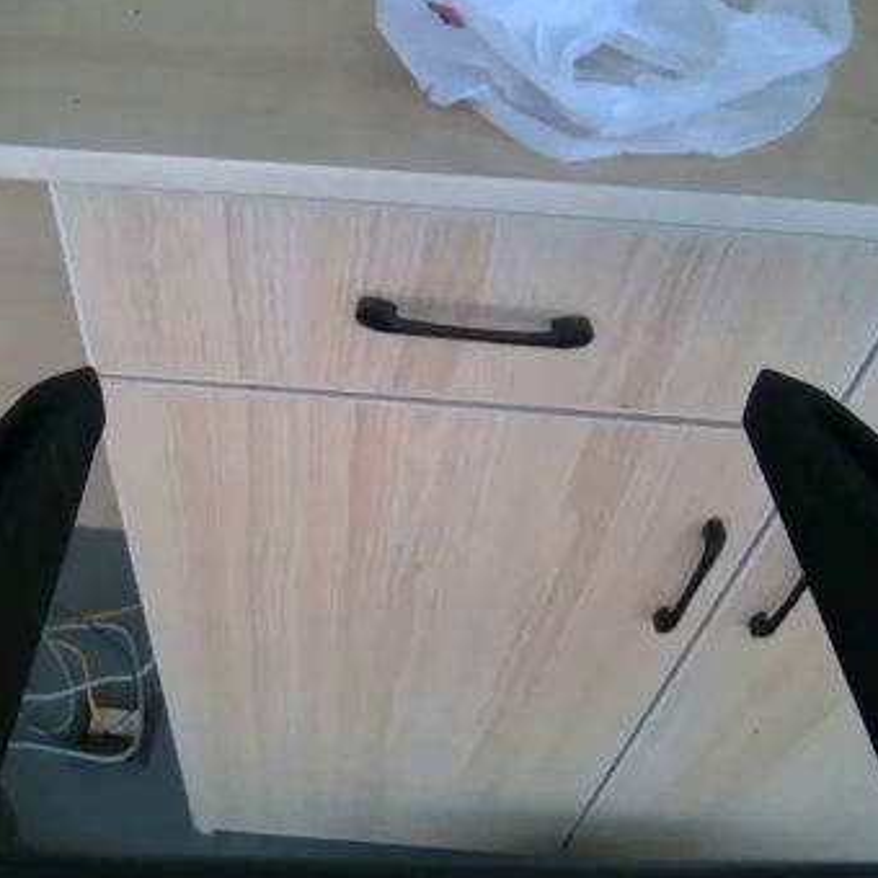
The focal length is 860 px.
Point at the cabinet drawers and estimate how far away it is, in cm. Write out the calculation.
Pixel: (267, 285)
Edge pixels: (72, 280), (876, 336)
Apparent span = √((876 − 72)² + (336 − 280)²) = 806 px
True span ≈ 43.9 cm
Depth = focal length × true span ÷ apparent span = 860 × 43.9 ÷ 806 = 46.8 cm
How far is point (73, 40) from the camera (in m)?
0.508
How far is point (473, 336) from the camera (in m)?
0.456
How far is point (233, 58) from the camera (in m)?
0.497
